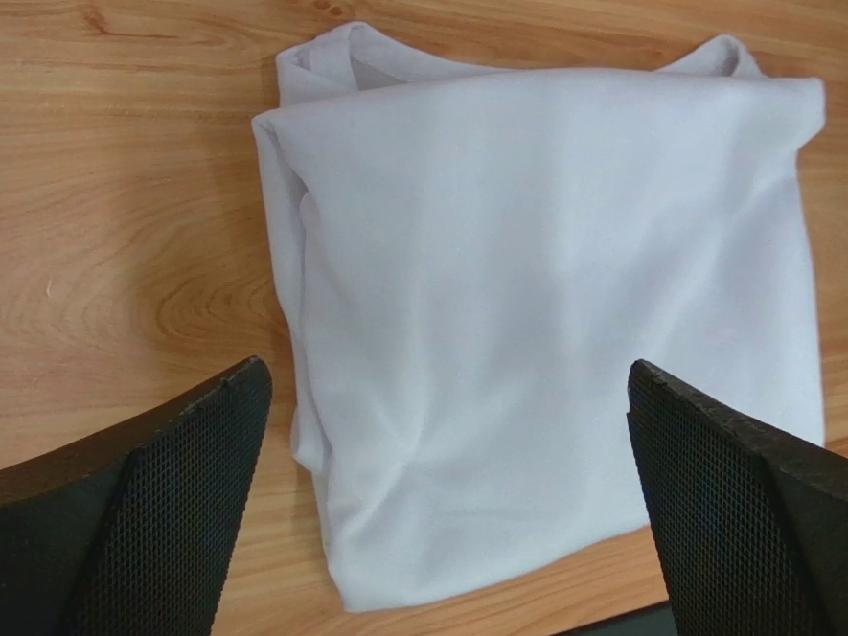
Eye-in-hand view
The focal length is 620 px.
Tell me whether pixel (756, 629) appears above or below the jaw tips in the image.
Below.
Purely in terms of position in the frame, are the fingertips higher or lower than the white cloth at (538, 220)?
Lower.
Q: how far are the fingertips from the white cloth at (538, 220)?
Approx. 9.7 centimetres.
